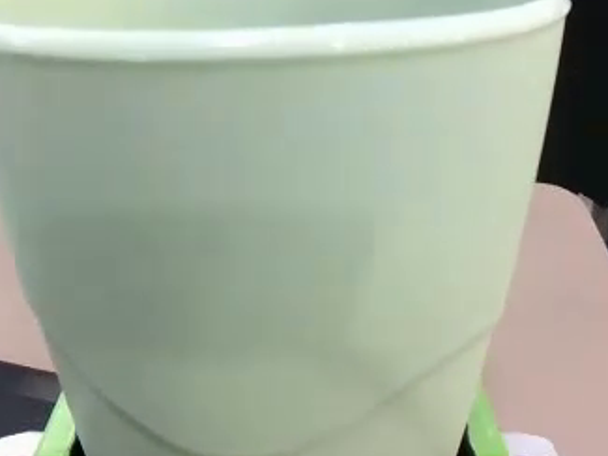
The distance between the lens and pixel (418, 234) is 3 in.
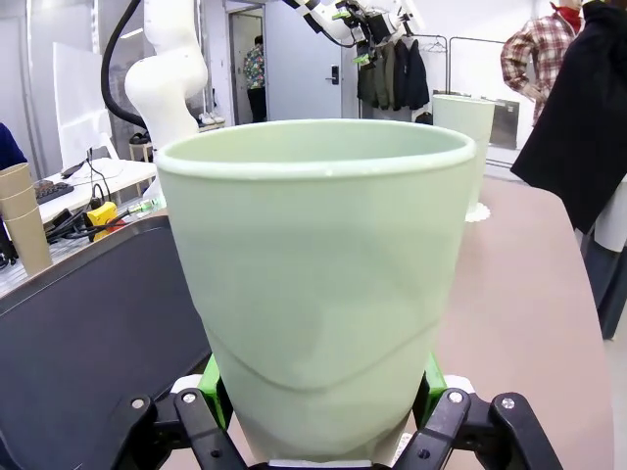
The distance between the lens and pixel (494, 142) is 135 in.
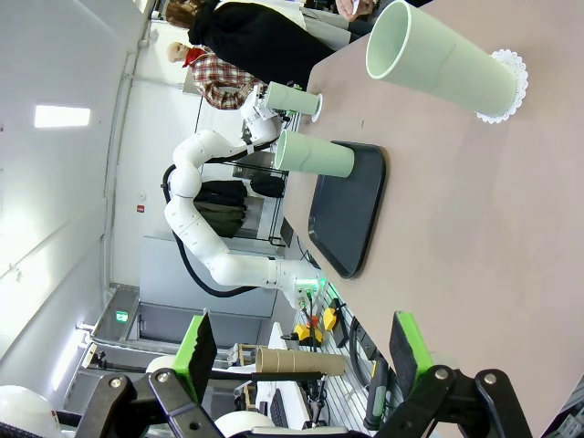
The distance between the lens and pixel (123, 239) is 175 in.
